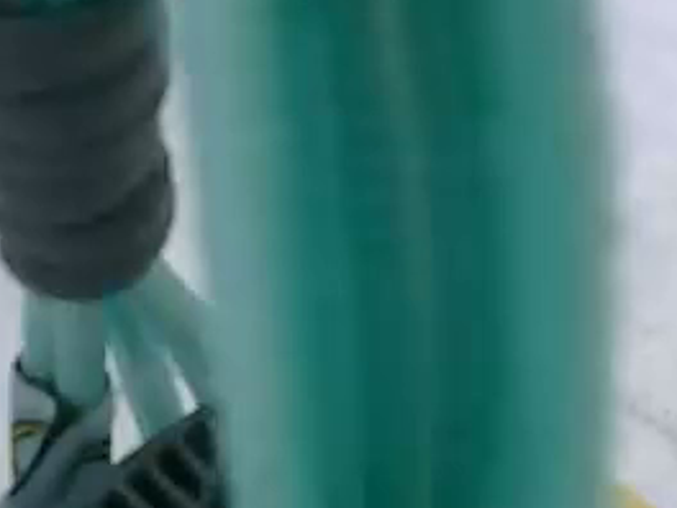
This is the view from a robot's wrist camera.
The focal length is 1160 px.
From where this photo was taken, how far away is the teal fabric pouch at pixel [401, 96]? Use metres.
0.101 m, roughly.
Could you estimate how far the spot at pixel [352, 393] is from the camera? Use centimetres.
10.5 cm, roughly.
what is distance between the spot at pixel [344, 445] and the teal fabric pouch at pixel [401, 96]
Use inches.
roughly 1.3 in
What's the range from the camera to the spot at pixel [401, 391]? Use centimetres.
Looks like 10.5 cm.
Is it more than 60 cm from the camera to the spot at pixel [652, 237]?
No.
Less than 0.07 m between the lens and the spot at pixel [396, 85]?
No.
